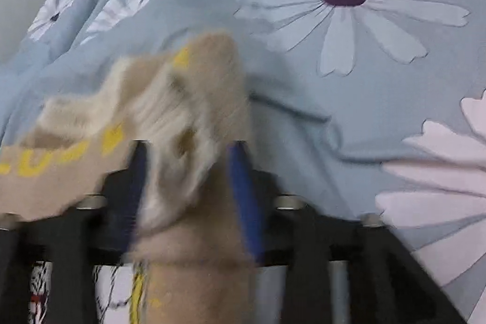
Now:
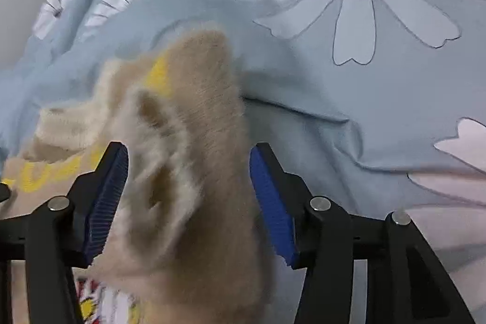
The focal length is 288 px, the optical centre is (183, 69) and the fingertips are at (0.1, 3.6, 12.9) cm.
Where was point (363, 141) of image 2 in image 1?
[342, 137]
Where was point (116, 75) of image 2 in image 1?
[128, 69]
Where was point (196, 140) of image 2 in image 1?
[214, 111]
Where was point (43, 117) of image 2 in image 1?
[48, 107]
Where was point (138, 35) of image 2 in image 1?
[147, 38]
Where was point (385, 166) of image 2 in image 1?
[362, 156]
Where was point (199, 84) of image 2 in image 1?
[216, 71]
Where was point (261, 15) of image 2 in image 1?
[257, 32]
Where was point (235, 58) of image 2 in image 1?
[239, 59]
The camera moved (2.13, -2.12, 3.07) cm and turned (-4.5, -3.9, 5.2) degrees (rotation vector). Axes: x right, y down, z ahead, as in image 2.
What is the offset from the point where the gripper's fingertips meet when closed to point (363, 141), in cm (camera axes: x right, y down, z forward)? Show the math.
Match in image 1: (342, 137)
Lens distortion: too large to triangulate
Depth by eye ≈ 15.3 cm
Right of the camera ≈ 11.5 cm
Down from the camera ≈ 4.6 cm
From the fingertips = (right, down, depth) - fingertips = (11.5, 4.6, 15.3) - (0.1, 3.6, 12.9) = (11.4, 1.0, 2.4) cm
Between the fingers? no
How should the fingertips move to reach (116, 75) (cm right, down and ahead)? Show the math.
Match in image 1: (128, 69)
Lens distortion: small
With the camera's turn undone = (128, 69) rotated by (4.5, 3.9, -5.2) degrees = (147, 51)
Disparity in x = 147 - 116 = 31 px
Pixels from centre = 147 - 183 = -36 px
Depth = (focal length × move right - pixels from centre × move ahead) / disparity = (288 × 2.13 - (-36) × 3.07) / 31 = (613.44 - (-110.52)) / 31 = 723.96 / 31 = 23.4 cm
Right of the camera ≈ -5.6 cm
Down from the camera ≈ 0.6 cm
From the fingertips = (right, down, depth) - fingertips = (-5.6, 0.6, 23.4) - (0.1, 3.6, 12.9) = (-5.7, -3.0, 10.5) cm
Between the fingers? no
